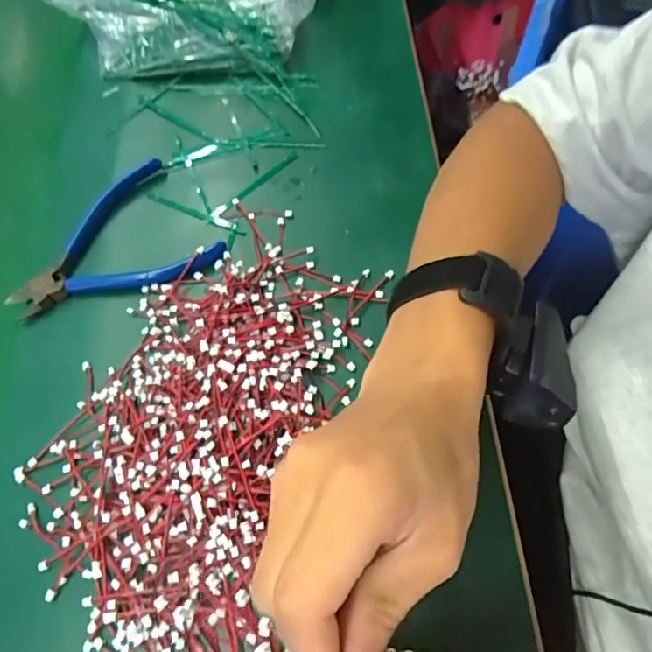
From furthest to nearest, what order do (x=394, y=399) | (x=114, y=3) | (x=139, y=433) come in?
1. (x=114, y=3)
2. (x=139, y=433)
3. (x=394, y=399)

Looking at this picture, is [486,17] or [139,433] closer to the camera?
[139,433]

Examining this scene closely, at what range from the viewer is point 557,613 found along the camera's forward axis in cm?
36.1

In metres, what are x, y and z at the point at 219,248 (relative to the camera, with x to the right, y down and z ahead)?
(-0.073, -0.053, 0.350)

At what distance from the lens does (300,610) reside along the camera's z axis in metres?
0.151

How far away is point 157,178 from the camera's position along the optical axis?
0.392 meters

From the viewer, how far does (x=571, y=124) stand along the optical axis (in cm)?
28.5

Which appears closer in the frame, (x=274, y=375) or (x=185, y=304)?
(x=274, y=375)

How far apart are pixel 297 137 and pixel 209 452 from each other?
0.251 metres

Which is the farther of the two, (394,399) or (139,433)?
(139,433)

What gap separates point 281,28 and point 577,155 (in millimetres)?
278

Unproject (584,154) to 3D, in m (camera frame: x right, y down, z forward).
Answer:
(0.144, -0.096, 0.290)

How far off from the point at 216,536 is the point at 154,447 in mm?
63

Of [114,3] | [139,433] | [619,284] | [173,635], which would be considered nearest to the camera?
[173,635]

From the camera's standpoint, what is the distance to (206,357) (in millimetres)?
310

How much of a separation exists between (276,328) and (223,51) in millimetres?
263

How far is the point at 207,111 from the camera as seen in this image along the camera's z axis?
0.444m

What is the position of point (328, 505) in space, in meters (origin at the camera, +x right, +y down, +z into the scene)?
(0.001, 0.055, 0.156)

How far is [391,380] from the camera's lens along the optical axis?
0.219 meters

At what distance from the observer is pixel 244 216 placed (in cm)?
37.1

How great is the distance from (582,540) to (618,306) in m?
0.169

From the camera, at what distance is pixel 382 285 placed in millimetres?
336

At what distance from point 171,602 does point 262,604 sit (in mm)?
114
